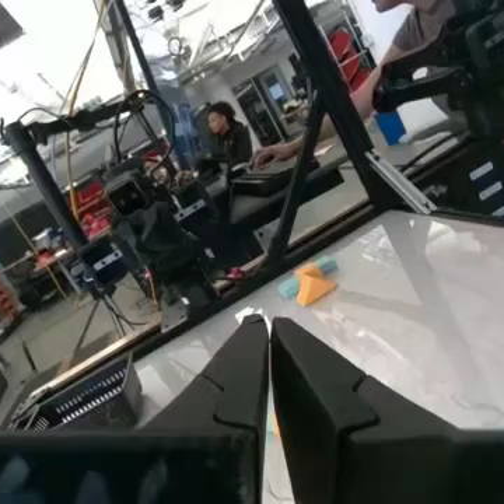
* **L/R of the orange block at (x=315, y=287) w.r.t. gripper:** Right.
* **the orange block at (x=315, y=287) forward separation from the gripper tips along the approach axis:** 0.38 m.
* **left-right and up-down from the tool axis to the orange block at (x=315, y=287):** 0.09 m right and 0.16 m down.
